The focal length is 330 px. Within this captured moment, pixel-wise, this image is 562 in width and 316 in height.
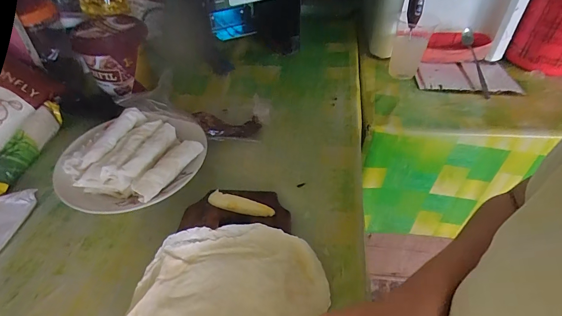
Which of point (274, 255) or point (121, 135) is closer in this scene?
point (274, 255)

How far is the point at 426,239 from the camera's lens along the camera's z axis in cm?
80.0

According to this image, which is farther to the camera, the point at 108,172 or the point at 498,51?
the point at 498,51

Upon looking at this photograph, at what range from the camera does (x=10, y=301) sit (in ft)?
1.158

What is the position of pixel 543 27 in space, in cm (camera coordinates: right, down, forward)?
(58.4, -29.0, 73.6)

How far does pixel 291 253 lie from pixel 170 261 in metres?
0.134

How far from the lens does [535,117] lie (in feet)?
2.116

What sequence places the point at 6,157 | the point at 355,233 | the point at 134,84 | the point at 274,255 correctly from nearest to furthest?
1. the point at 274,255
2. the point at 355,233
3. the point at 6,157
4. the point at 134,84

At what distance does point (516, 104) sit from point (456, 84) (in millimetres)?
149

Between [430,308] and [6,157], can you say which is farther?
[6,157]

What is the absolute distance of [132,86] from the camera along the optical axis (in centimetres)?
63.2

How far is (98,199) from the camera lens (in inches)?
17.49

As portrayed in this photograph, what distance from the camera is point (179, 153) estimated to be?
45.1 centimetres

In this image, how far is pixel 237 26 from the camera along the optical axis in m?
0.821

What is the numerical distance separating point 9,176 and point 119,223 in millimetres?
213

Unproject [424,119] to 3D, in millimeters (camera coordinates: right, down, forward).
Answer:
(265, -71, 611)

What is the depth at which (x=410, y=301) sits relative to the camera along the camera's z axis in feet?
0.852

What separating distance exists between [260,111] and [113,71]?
28.8 centimetres

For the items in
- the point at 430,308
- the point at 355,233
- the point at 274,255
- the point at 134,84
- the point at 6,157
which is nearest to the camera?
the point at 430,308

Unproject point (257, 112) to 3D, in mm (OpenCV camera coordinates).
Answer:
(-41, -79, 571)

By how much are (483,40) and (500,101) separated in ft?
0.512

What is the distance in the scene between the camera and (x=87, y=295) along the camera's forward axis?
1.172ft

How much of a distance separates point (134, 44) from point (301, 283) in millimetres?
538
